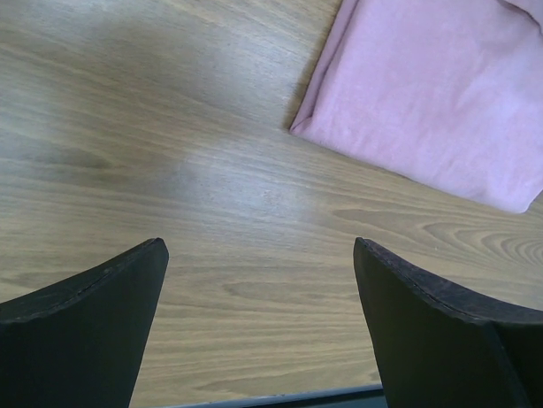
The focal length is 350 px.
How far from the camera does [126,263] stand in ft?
0.370

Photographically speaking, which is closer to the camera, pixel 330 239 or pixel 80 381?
pixel 80 381

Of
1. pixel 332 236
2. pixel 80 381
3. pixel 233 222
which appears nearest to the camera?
pixel 80 381

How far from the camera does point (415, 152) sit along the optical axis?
0.751 ft

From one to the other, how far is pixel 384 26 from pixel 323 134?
0.242 ft

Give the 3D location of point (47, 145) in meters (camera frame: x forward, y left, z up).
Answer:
(0.160, 0.104, 0.027)

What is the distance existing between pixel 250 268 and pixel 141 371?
103 mm

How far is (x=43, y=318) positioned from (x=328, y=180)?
187 mm

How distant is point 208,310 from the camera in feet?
0.776

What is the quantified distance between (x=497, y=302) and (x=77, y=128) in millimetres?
176

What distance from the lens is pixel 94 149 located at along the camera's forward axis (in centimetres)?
16.9

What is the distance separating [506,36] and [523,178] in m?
0.108

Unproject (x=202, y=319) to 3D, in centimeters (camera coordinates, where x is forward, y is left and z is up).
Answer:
(23.8, 4.7, -8.0)

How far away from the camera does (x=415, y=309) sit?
0.089m

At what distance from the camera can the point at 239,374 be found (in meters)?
0.276

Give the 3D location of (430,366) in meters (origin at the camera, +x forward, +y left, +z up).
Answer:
(0.080, -0.037, -0.038)

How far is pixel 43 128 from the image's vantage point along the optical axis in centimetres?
15.7

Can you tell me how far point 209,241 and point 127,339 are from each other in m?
0.106

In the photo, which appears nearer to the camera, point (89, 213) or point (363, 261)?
point (363, 261)

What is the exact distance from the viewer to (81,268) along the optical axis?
0.190 metres

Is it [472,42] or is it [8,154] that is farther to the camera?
[472,42]

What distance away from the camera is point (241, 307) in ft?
0.812

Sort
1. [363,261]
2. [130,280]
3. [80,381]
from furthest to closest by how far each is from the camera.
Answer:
[363,261] → [130,280] → [80,381]
